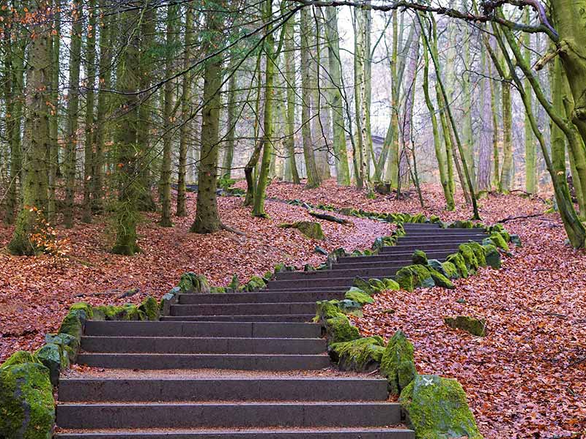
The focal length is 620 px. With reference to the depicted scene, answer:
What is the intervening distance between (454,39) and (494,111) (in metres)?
5.25

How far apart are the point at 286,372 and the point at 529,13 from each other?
793 inches

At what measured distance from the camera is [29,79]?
12655 mm

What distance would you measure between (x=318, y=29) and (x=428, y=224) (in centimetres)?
1031

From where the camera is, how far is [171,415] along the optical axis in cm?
558

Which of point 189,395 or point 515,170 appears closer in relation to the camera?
point 189,395

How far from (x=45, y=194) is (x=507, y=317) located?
9.48 metres

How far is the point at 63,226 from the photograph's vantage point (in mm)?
16539

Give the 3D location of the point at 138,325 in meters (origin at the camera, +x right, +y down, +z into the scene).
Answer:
(-2.02, 1.39, 8.01)

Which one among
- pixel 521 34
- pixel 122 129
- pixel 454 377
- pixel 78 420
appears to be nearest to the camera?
pixel 78 420

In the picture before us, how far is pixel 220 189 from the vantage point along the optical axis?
1178 inches

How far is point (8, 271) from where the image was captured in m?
11.3

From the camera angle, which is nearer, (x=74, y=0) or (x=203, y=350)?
(x=203, y=350)

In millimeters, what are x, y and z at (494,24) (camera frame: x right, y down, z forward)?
(4881, -4722, 14885)

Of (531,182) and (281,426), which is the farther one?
(531,182)

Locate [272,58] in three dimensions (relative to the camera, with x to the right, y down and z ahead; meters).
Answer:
(-0.34, -2.74, 10.45)

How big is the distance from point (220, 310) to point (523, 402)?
4814 millimetres

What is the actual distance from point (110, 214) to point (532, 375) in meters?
11.7

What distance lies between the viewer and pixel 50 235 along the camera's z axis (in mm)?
12912

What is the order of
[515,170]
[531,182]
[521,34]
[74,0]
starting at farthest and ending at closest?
[515,170] → [531,182] → [521,34] → [74,0]

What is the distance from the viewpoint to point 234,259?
48.7ft

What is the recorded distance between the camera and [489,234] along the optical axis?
1702 centimetres

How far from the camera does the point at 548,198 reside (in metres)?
27.1
